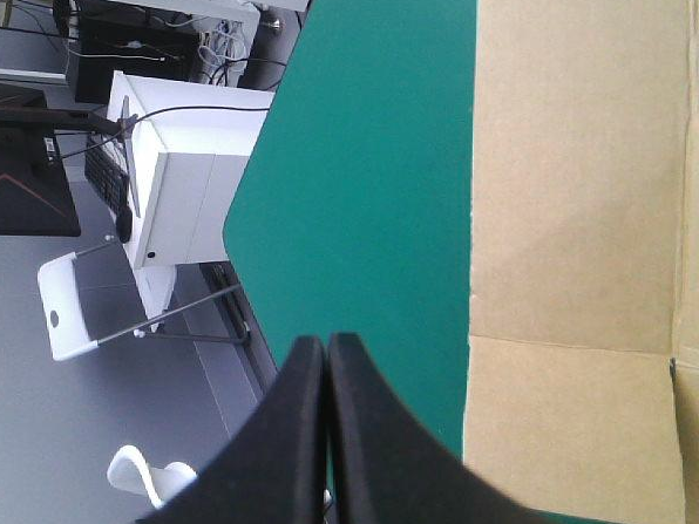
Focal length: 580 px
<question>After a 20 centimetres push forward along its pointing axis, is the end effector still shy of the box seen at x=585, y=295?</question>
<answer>no</answer>
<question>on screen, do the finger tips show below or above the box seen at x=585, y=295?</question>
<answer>below</answer>
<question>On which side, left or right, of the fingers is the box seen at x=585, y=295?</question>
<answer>right</answer>
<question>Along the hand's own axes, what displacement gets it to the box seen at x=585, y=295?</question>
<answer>right: 13.6 centimetres; down: 6.8 centimetres; forward: 16.5 centimetres</answer>
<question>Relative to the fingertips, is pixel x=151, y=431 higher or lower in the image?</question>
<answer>lower</answer>
